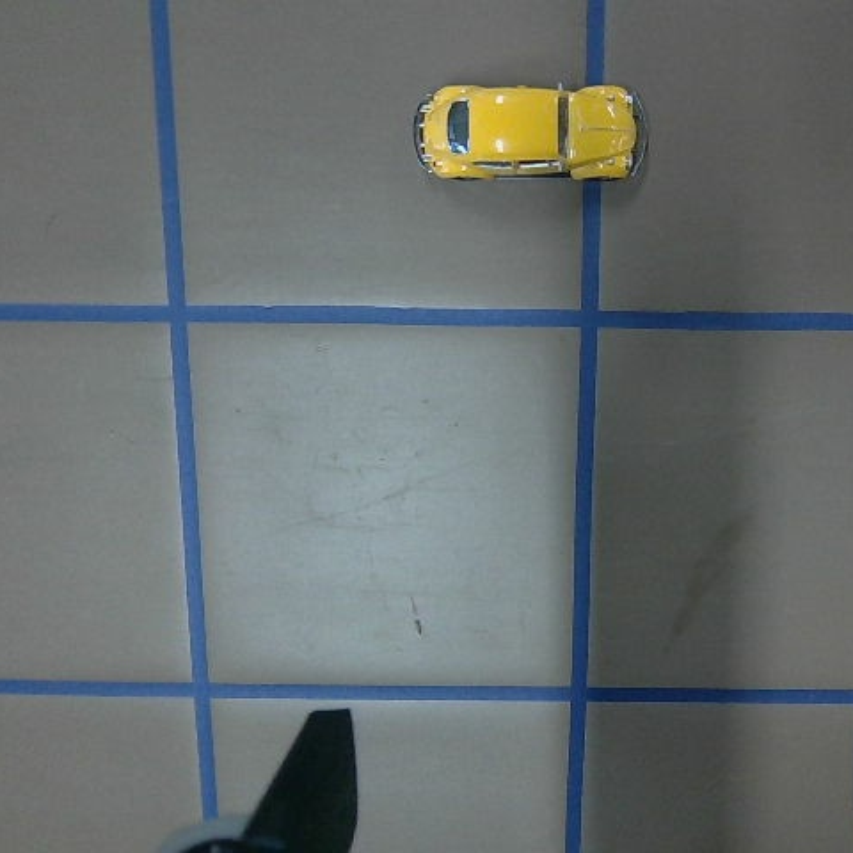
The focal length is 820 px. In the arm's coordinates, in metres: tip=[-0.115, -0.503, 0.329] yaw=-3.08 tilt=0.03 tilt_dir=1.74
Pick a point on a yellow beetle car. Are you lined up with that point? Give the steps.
Yellow beetle car: at (473, 132)
Spot straight below the gripper: (558, 442)
Error right in the picture ≈ -0.041 m
Error up in the picture ≈ 0.172 m
Picture right, in the arm's axes = (cos(yaw), sin(yaw)) = (cos(-3.08), sin(-3.08)) = (-0.998, -0.062)
Picture up, in the arm's axes = (-sin(yaw), cos(yaw)) = (0.062, -0.998)
Move = error right · picture right + error up · picture up = -0.041 · (-0.998, -0.062) + 0.172 · (0.062, -0.998) = (0.052, -0.169) m
Goal = tip + move = (-0.115, -0.503) + (0.052, -0.169) = (-0.063, -0.672) m
Length of the move = √(0.052² + (-0.169)²) = 0.177 m
Lined up (within 0.02 m)? 0.177 ≥ 0.02, so no
